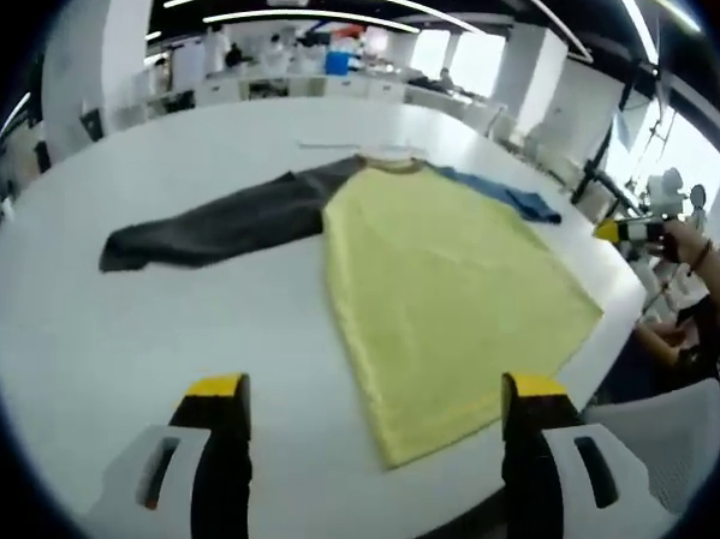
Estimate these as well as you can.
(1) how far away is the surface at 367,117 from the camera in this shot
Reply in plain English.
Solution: Looks like 68.4 cm.
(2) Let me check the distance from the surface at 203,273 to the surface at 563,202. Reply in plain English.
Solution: 82.0 cm or so.
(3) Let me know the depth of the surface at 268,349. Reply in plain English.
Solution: It's about 17.9 cm away.
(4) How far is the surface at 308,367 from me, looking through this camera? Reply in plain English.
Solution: I'd say 17.5 cm.
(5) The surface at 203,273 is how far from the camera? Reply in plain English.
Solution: I'd say 21.6 cm.
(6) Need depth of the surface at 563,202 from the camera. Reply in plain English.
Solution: The camera is 54.0 cm from the surface at 563,202.
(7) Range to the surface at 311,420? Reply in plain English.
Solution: Roughly 14.8 cm from the viewpoint.
